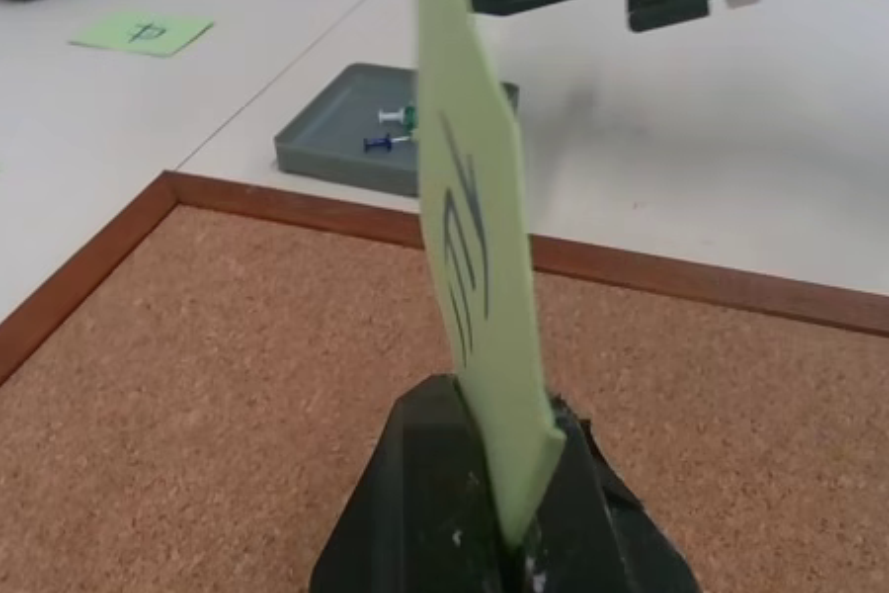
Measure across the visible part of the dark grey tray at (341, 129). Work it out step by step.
Actual size ≈ 5.3 cm
Edge pixels: (283, 129), (400, 129)
Apparent size = 400 - 283 = 117 px
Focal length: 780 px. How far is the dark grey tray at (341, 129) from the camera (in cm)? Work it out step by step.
Distance from the camera = focal length × actual size / apparent size = 780 × 5.3 / 117 = 35.3 cm
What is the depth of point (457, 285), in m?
0.08
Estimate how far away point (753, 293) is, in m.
0.25
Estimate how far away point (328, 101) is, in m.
0.38
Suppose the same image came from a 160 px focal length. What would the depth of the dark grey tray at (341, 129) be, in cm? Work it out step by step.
Distance from the camera = focal length × actual size / apparent size = 160 × 5.3 / 117 = 7.2 cm
